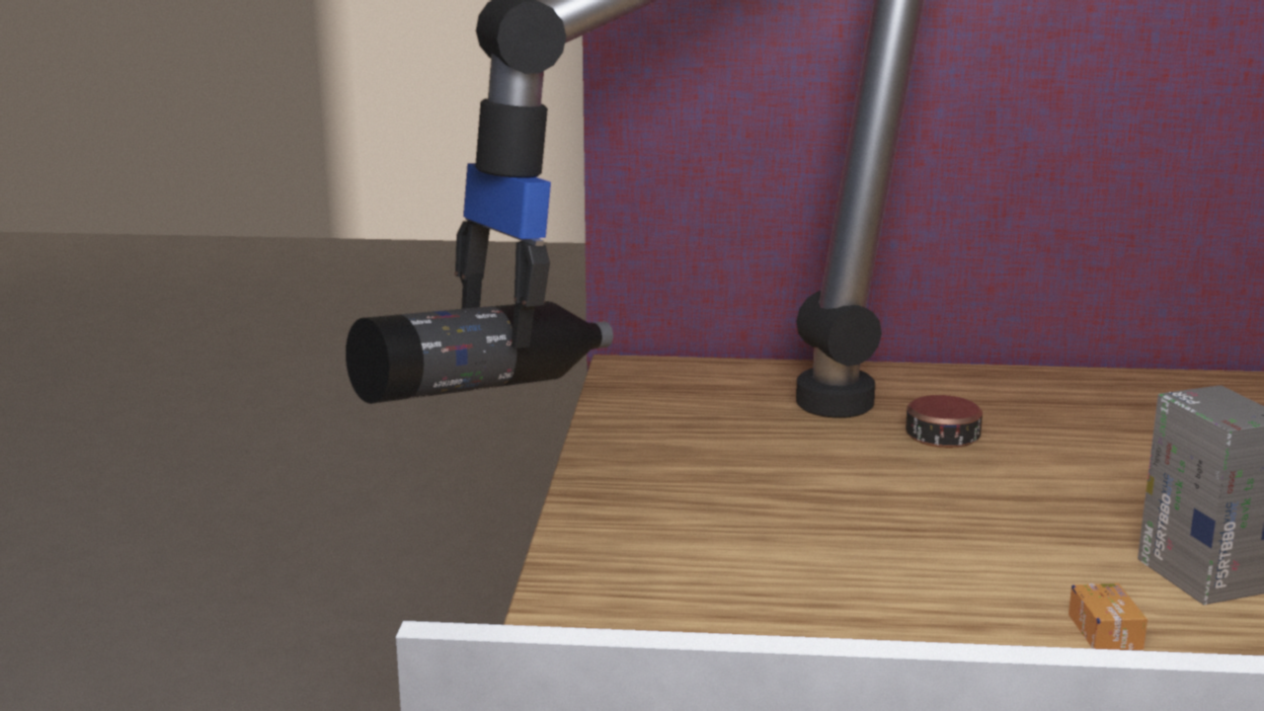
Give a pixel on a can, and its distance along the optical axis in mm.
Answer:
(943,421), 1617 mm

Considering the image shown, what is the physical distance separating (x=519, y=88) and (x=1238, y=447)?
758 mm

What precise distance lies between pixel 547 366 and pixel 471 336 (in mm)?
107

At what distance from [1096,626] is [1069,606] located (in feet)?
0.200

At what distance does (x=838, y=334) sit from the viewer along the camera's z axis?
1680mm

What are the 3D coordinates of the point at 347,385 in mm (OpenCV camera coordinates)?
(-876, 93, 4440)

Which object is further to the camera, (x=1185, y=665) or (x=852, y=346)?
(x=852, y=346)

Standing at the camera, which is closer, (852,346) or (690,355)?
(852,346)

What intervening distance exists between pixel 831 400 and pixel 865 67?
1.267 ft

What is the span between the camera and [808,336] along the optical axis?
1725mm

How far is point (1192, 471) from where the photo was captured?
128.3 cm

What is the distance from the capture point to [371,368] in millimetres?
1459

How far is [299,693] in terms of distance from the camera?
2.819m

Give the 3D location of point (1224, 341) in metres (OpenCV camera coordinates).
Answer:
(0.767, -0.019, 1.870)

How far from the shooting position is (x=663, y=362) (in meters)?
1.902

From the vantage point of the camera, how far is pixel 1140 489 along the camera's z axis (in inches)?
59.96

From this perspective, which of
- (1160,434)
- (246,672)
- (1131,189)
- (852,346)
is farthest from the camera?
(246,672)

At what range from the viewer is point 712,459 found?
1600 millimetres
